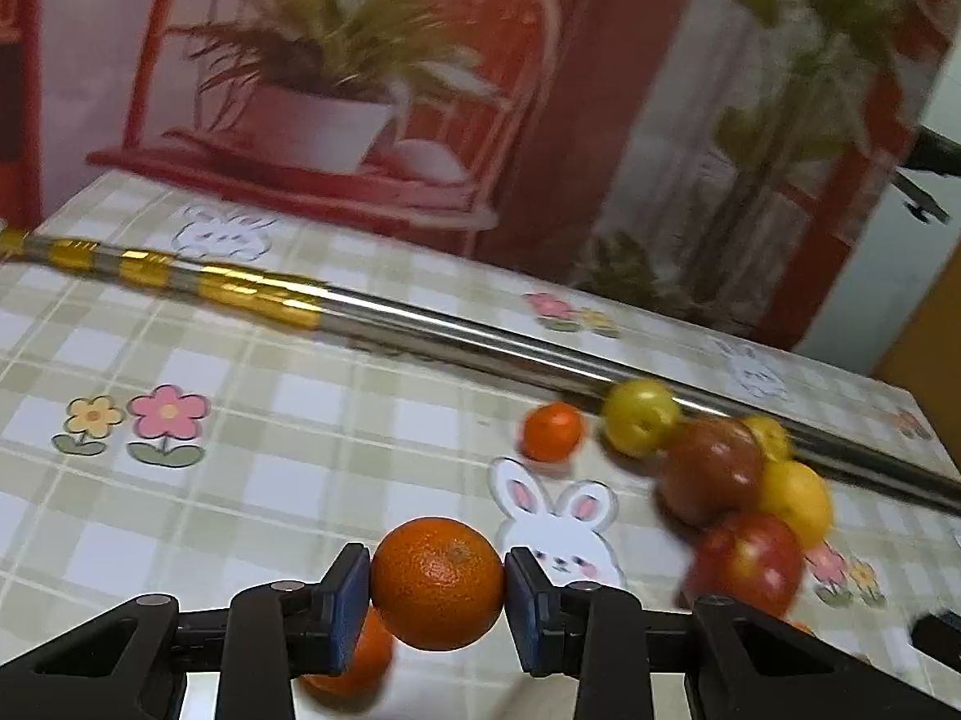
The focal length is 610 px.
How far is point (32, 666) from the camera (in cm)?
6.7
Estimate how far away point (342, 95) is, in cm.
55.5
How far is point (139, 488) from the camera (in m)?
0.26
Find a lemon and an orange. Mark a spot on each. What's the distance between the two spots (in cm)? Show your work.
Lemon: at (793, 494), depth ≈ 30.7 cm
Orange: at (438, 578), depth ≈ 14.1 cm
Difference in the image plane ≈ 20.6 cm
Depth difference = 30.7 - 14.1 = 16.6 cm
Total distance = sqrt(difference in the image plane^2 + depth difference^2) = sqrt(20.6^2 + 16.6^2) = 26.5 cm
